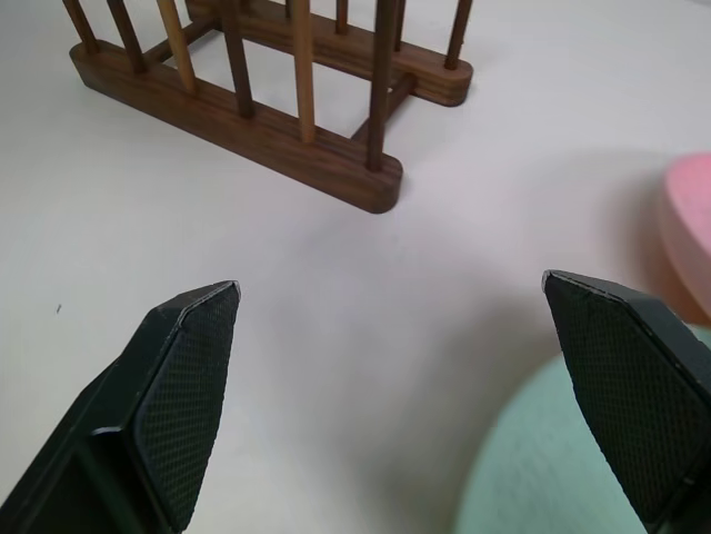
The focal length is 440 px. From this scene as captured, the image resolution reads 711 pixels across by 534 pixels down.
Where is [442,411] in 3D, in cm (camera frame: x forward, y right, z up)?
(16.1, 3.4, -5.3)

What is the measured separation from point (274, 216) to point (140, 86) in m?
0.111

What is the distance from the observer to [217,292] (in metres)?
0.090

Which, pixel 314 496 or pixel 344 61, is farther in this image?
pixel 344 61

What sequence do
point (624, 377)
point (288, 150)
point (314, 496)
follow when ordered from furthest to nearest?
point (288, 150) > point (314, 496) > point (624, 377)

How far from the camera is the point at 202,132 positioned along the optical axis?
0.775 ft

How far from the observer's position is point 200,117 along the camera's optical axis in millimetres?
227

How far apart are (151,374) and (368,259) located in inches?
5.66

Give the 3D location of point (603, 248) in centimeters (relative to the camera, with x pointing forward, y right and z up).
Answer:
(20.4, 11.9, 0.8)

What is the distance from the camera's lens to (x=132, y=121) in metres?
0.251

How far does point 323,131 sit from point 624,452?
0.600 feet

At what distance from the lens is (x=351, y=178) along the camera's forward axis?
0.202m

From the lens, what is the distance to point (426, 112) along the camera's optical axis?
0.265 m

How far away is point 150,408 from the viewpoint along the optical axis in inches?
2.38

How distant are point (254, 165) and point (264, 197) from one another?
23 millimetres

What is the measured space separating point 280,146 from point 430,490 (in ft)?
0.525

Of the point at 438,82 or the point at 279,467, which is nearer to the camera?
the point at 279,467

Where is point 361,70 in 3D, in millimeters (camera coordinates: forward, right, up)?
(279, 8, 125)

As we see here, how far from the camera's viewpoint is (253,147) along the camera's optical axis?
0.729 feet

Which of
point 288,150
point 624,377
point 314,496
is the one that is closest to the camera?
point 624,377

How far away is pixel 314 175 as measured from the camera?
213 millimetres

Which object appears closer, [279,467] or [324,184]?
[279,467]

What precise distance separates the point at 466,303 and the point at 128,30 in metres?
0.218
